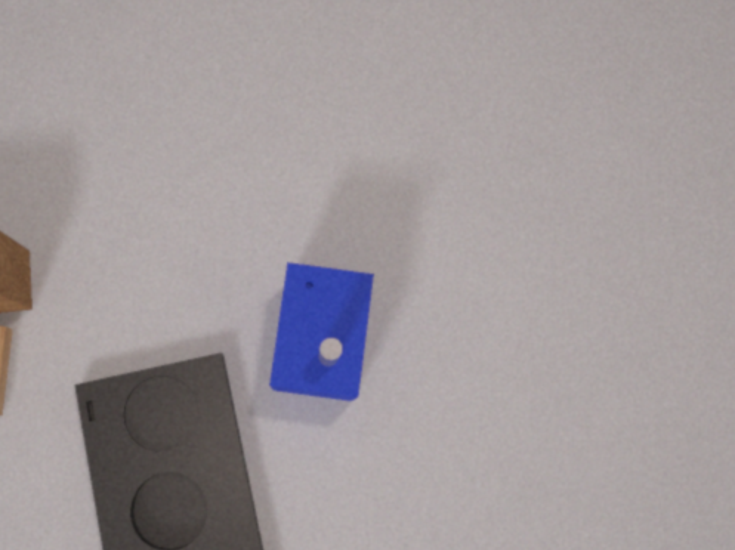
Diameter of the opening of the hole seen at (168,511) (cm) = 5
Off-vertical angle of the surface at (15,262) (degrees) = 0
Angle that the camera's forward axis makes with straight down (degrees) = 13
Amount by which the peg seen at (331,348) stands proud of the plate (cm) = 4
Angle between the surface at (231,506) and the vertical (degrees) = 90
